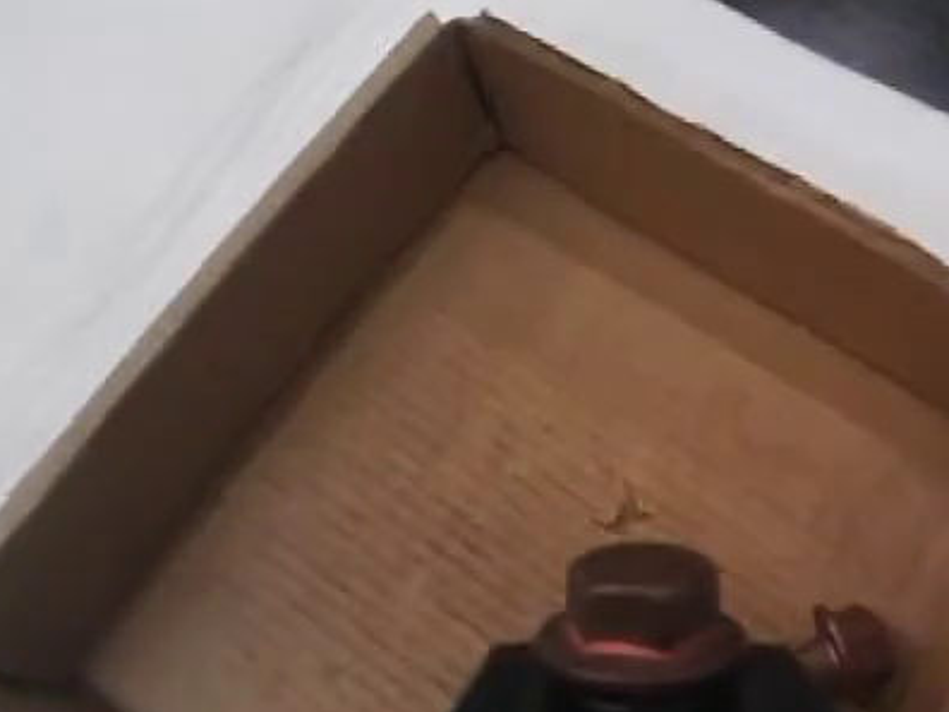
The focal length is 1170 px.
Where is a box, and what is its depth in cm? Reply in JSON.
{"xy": [523, 324], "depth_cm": 25.9}
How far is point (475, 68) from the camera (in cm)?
25.0
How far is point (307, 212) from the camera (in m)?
0.234
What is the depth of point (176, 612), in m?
0.240
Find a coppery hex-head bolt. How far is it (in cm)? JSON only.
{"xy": [633, 590], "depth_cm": 10.9}
